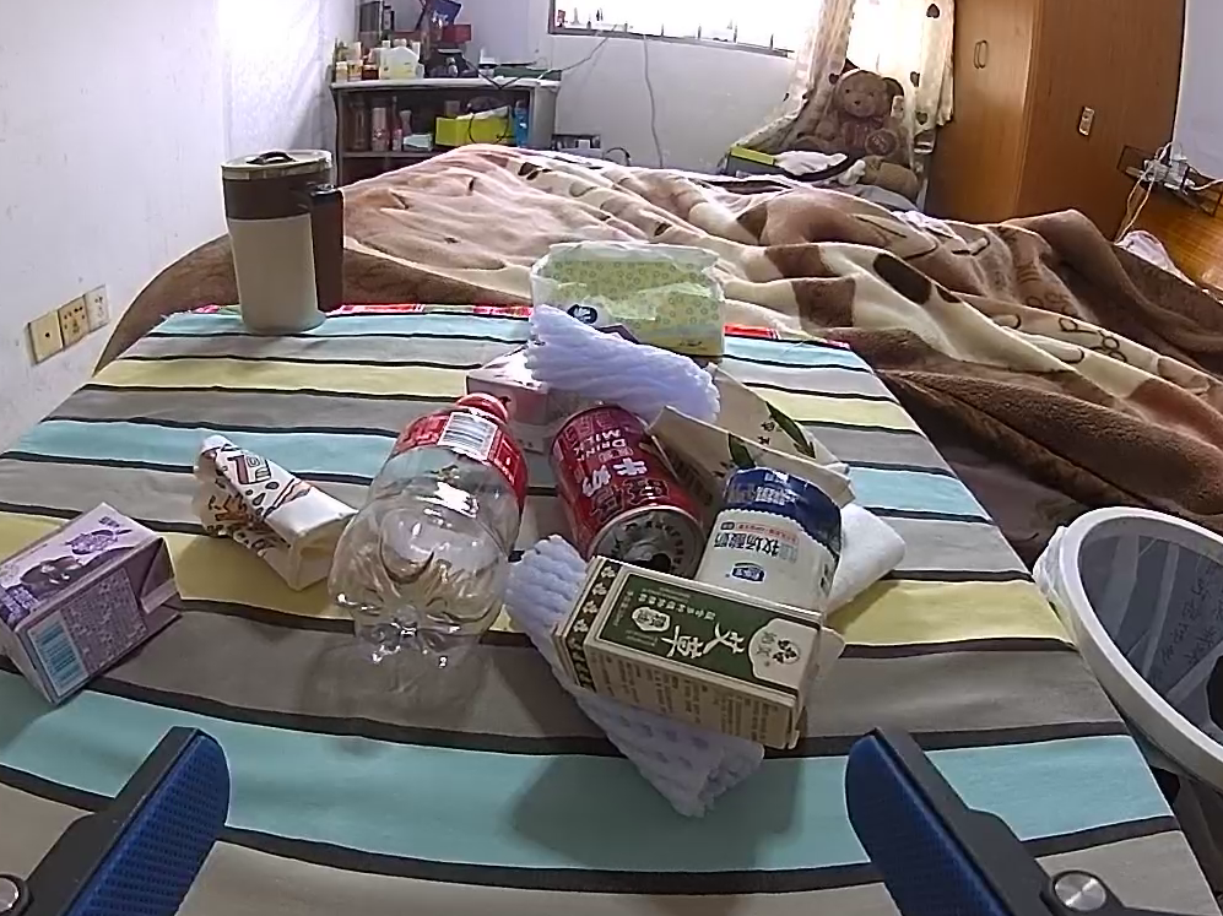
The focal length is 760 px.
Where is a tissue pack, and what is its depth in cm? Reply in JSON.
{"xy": [629, 294], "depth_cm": 52.9}
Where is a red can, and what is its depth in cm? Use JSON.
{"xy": [623, 477], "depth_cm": 28.8}
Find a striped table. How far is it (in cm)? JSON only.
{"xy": [427, 833], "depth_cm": 20.7}
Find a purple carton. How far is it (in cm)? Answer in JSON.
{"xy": [79, 600], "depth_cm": 23.1}
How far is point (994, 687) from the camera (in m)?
0.260
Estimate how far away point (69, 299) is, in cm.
128.6
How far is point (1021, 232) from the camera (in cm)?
105.7
